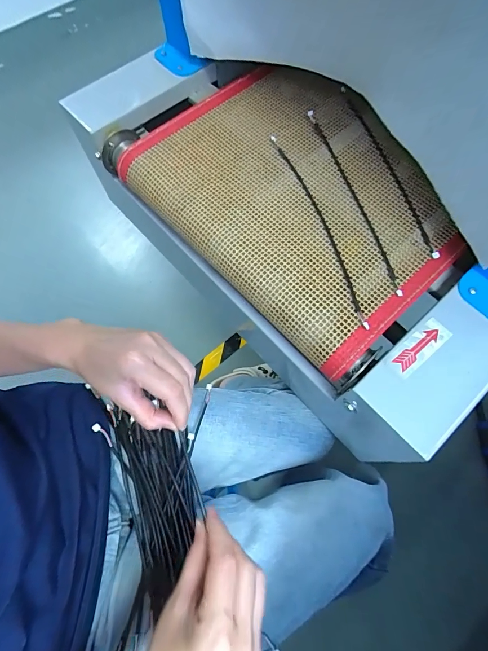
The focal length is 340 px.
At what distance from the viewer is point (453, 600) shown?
2.308 feet

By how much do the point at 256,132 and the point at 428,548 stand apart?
89.2 centimetres

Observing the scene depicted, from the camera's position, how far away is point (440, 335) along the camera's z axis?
13.12 inches

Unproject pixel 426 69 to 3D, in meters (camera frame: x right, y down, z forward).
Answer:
(0.180, -0.252, 0.335)

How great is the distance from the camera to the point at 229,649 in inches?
7.47

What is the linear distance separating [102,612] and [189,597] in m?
0.14

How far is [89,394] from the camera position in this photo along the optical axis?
388 mm

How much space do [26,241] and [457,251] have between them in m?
1.92

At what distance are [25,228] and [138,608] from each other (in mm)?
1879

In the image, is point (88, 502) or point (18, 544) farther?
point (88, 502)

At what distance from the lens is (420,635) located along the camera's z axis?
2.249 ft

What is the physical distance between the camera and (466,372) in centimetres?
32.4

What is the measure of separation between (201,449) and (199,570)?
17.6 centimetres

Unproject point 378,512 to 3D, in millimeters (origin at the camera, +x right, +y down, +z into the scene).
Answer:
(166, 230, 418)

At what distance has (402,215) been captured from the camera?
0.41 meters

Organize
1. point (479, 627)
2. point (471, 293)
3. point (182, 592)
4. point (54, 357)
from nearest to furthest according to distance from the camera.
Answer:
1. point (182, 592)
2. point (54, 357)
3. point (471, 293)
4. point (479, 627)

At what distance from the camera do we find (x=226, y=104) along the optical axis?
47.5cm

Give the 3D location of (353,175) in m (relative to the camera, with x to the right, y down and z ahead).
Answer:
(0.139, -0.191, 0.431)

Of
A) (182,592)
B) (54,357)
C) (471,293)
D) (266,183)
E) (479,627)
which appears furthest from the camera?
(479,627)

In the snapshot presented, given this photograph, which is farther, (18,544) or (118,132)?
(118,132)

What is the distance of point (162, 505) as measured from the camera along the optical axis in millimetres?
340

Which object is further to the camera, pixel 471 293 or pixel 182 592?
pixel 471 293

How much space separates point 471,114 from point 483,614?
2.973 ft
